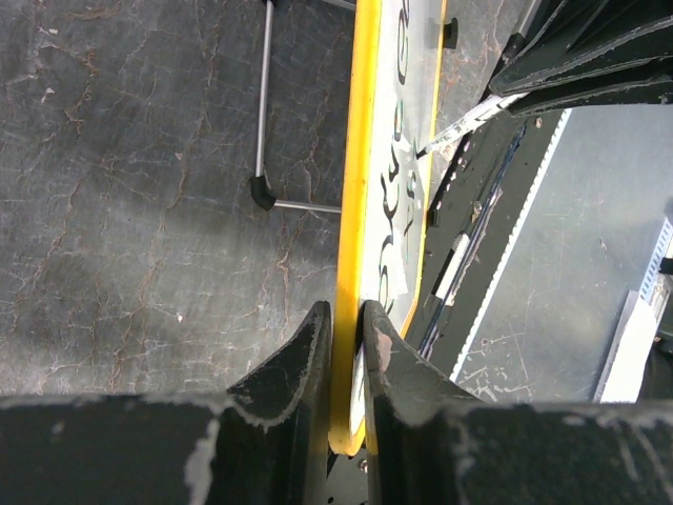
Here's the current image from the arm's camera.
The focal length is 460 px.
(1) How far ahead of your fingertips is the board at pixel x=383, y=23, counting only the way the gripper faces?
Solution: Around 45 mm.
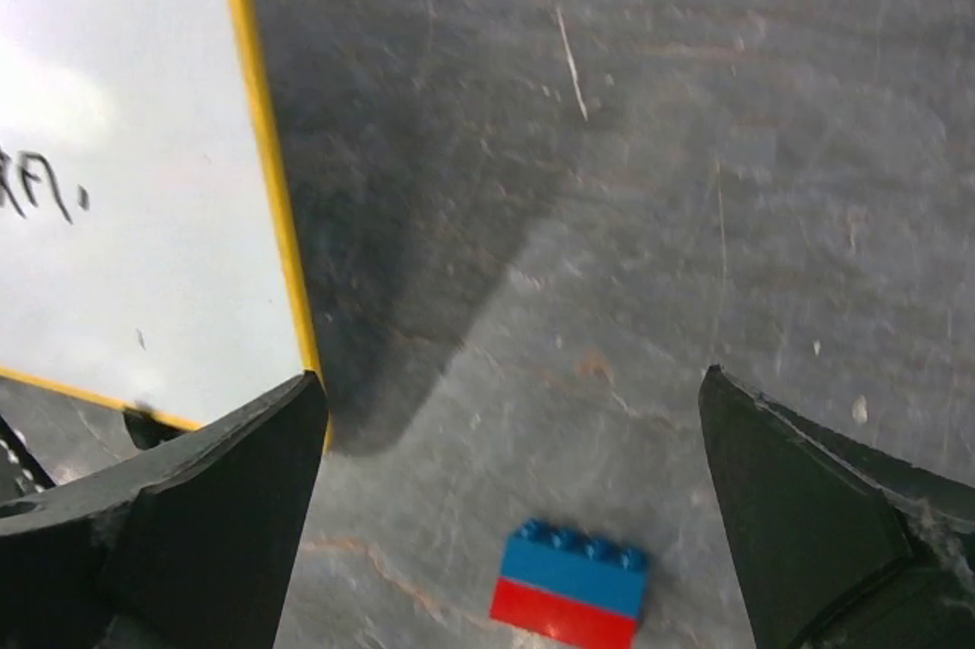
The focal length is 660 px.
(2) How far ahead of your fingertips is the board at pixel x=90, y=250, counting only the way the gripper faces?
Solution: Around 134 mm.
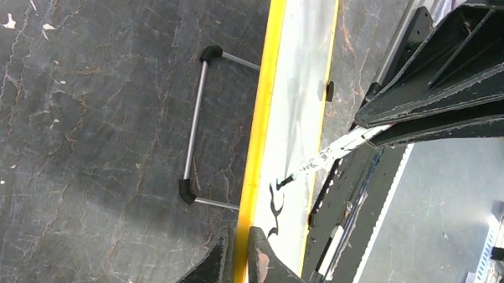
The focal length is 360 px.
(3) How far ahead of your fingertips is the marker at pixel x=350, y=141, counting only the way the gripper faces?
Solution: Around 71 mm.
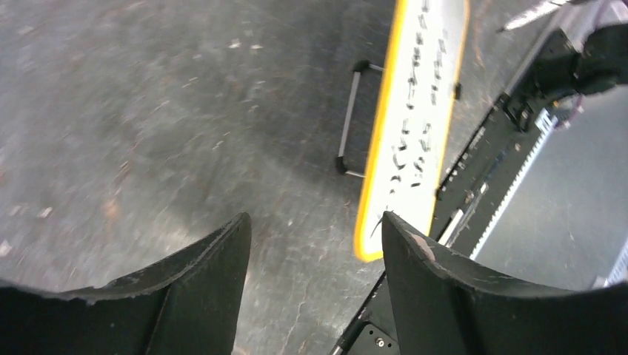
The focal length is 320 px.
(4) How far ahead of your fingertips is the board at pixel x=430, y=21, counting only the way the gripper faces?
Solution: Around 215 mm.
